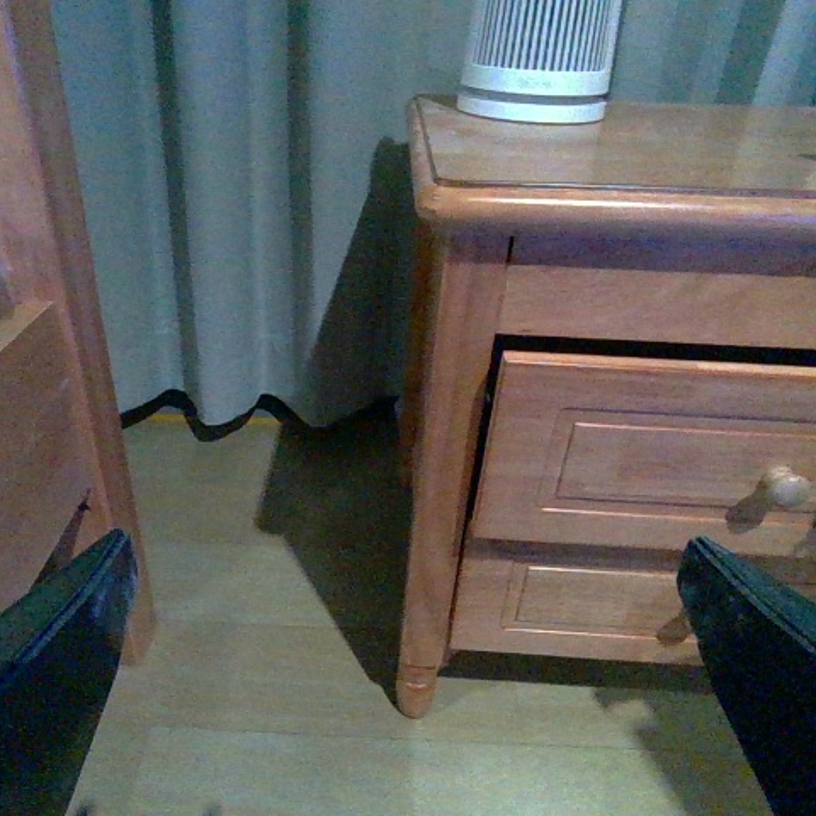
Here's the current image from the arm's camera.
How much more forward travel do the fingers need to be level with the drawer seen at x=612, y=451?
Approximately 30.0 cm.
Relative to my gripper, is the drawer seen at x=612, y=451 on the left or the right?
Pretty sure it's right.
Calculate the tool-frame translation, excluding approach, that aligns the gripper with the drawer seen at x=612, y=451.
It's 17.1 cm to the right and 17.4 cm down in the gripper's frame.
